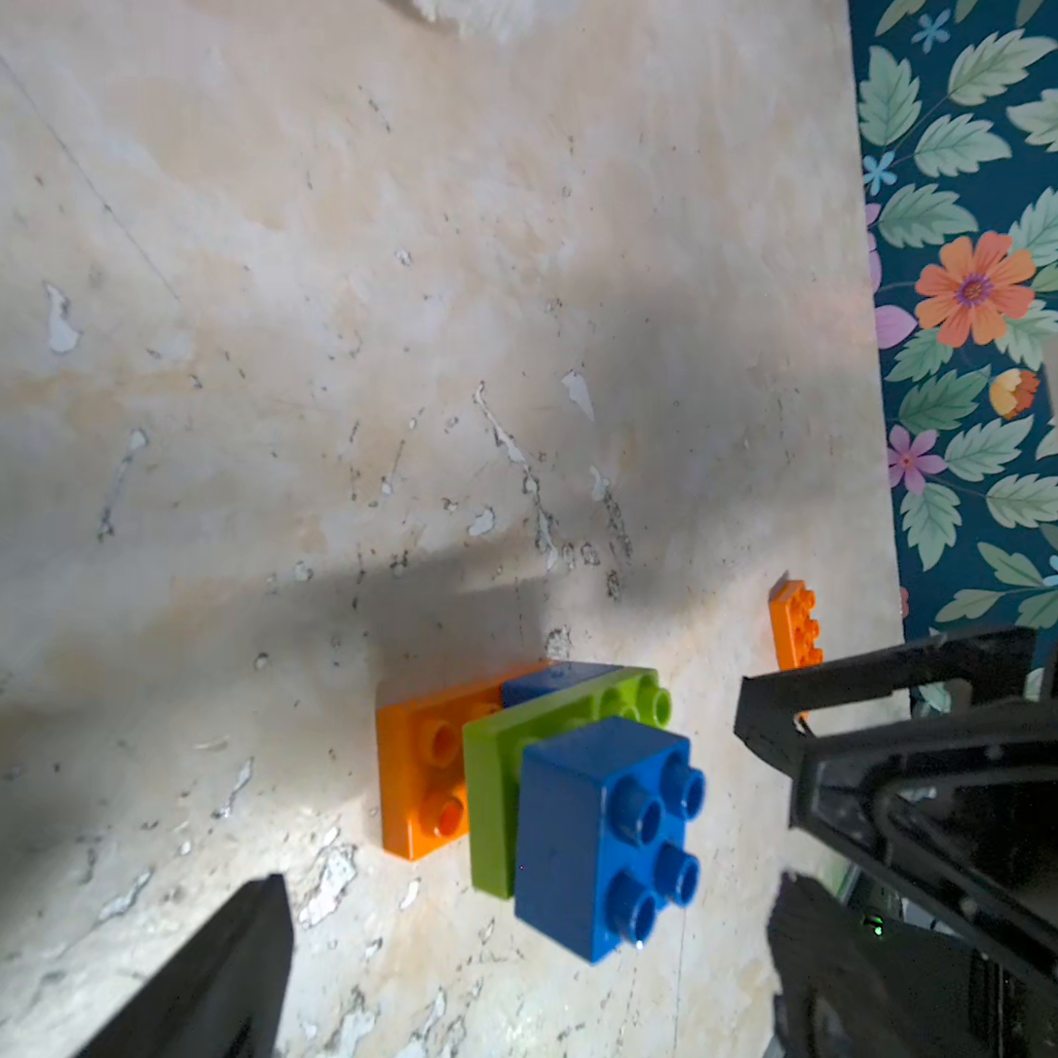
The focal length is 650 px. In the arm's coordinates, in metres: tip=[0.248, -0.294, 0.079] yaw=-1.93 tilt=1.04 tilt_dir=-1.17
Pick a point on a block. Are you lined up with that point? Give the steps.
Block: pixel (609, 781)
Spot straight below the gripper: (298, 835)
Offset right in the picture: about 0.022 m
Offset up in the picture: about 0.013 m
Picture right, in the arm's axes = (cos(yaw), sin(yaw)) = (cos(-1.93), sin(-1.93)) = (-0.352, -0.936)
Picture up, in the arm's axes = (-sin(yaw), cos(yaw)) = (0.936, -0.352)
Move = offset right * picture right + offset up * picture up = 0.022 * (-0.352, -0.936) + 0.013 * (0.936, -0.352) = (0.004, -0.025) m
Target = tip + move = (0.248, -0.294) + (0.004, -0.025) = (0.252, -0.319) m
Length of the move = sqrt(0.004^2 + (-0.025)^2) = 0.025 m
Lined up (within 0.02 m)? 0.025 >= 0.02, so no
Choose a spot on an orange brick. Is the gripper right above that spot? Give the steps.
Orange brick: pixel (421, 728)
Spot straight below the gripper: (298, 835)
Offset right in the picture: about 0.023 m
Offset up in the picture: about 0.019 m
Picture right, in the arm's axes = (cos(yaw), sin(yaw)) = (cos(-1.93), sin(-1.93)) = (-0.352, -0.936)
Picture up, in the arm's axes = (-sin(yaw), cos(yaw)) = (0.936, -0.352)
Move = offset right * picture right + offset up * picture up = 0.023 * (-0.352, -0.936) + 0.019 * (0.936, -0.352) = (0.010, -0.028) m
Target = tip + move = (0.248, -0.294) + (0.010, -0.028) = (0.258, -0.322) m
Length of the move = sqrt(0.010^2 + (-0.028)^2) = 0.030 m
Lined up (within 0.02 m)? 0.030 >= 0.02, so no
